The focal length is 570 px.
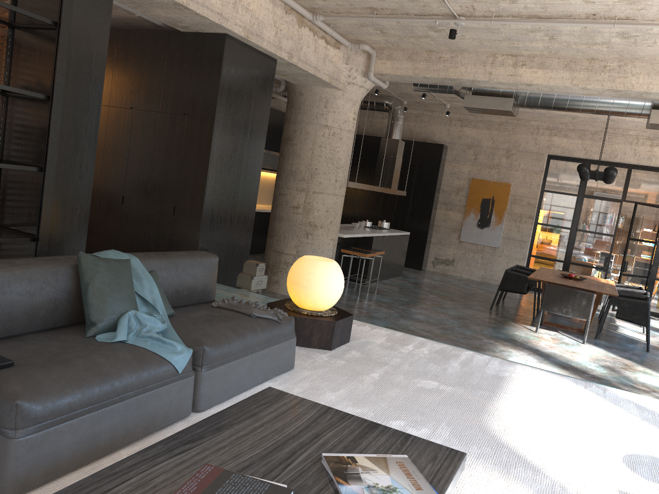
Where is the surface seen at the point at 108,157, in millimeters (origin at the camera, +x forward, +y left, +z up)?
(6405, 2481, 1000)

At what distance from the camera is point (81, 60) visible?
13.7 ft

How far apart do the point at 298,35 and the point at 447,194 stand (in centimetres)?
784

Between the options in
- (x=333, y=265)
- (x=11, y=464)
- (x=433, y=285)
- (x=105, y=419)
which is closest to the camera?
(x=11, y=464)

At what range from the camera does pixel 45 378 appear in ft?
7.03

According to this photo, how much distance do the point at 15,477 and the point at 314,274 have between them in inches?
104

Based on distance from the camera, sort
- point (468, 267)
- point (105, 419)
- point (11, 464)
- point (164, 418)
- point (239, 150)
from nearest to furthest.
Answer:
point (11, 464) < point (105, 419) < point (164, 418) < point (239, 150) < point (468, 267)

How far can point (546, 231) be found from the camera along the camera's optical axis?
42.7ft

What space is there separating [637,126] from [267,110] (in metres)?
8.46

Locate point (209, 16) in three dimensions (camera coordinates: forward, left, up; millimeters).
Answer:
(5214, 1097, 2108)

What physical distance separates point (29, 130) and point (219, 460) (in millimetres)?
3434

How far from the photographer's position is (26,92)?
12.8 ft

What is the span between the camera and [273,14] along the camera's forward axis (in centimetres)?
612

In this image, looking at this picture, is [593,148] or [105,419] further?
[593,148]

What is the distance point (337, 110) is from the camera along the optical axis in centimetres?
812

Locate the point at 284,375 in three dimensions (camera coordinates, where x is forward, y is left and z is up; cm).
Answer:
(366, 29, -82)

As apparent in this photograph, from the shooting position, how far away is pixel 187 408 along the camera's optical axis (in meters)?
2.81

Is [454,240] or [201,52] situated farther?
[454,240]

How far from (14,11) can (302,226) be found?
4.90 m

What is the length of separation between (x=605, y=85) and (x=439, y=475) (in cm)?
617

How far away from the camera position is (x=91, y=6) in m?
4.17

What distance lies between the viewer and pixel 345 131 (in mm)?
8274

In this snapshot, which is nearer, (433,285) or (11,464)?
(11,464)
